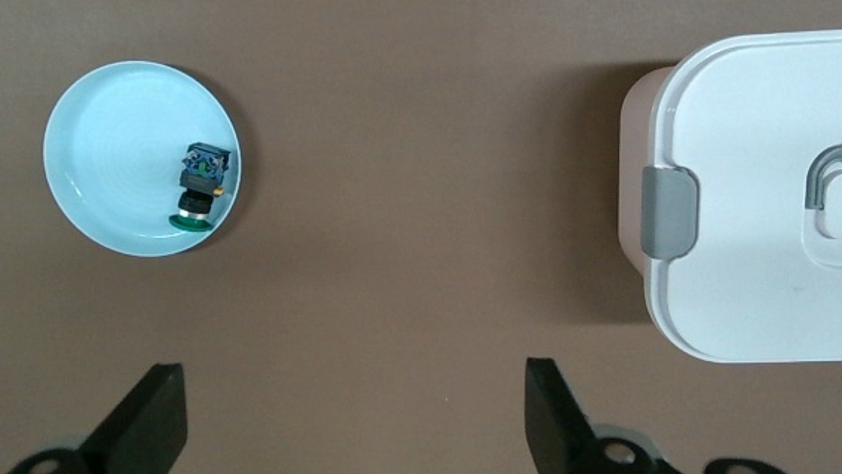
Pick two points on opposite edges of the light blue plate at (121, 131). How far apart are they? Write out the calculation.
Actual size ≈ 18.3 cm
Edges: (76, 226), (208, 93)
Size in the image = √((208 − 76)² + (226 − 93)²) = 187 px
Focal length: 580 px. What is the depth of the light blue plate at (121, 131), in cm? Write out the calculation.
Depth = focal length × actual size / size in the image = 580 × 18.3 / 187 = 56.8 cm
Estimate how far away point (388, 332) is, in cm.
57.7
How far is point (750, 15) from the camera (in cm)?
52.4
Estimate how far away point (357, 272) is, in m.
0.57
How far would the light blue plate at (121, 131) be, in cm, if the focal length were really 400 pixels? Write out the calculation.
Depth = focal length × actual size / size in the image = 400 × 18.3 / 187 = 39.1 cm
